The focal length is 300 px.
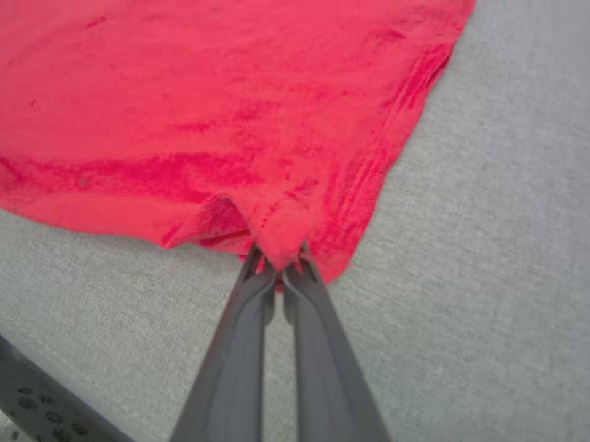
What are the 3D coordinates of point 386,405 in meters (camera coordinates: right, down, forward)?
(0.042, 0.085, 0.141)

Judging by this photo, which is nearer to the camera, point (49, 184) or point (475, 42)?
point (49, 184)

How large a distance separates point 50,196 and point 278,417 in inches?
6.80

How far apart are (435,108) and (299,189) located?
107 mm

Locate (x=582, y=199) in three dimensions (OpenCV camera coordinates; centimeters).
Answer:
(16.5, -1.2, 17.7)

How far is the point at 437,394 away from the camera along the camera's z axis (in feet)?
0.469

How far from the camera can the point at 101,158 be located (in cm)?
16.7

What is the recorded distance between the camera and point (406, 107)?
0.618ft

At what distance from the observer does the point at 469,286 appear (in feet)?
0.520

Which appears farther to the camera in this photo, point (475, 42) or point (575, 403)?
point (475, 42)

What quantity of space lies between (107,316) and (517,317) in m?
0.211

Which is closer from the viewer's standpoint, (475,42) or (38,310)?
(38,310)

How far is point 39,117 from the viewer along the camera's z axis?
184 millimetres

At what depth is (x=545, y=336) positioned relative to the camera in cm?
15.2

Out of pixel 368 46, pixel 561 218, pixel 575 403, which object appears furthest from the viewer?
pixel 368 46

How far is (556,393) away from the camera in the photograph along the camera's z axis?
14.4cm

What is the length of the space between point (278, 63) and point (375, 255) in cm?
13.9

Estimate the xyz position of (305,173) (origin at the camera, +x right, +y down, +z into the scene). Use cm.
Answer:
(0.5, -2.7, 16.7)

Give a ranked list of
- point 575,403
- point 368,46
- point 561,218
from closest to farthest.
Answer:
1. point 575,403
2. point 561,218
3. point 368,46

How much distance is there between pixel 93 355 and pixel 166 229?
0.077 metres

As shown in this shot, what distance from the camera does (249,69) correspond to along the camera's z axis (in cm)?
19.5

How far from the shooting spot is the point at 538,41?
0.230m

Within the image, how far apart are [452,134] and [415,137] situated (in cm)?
2.3
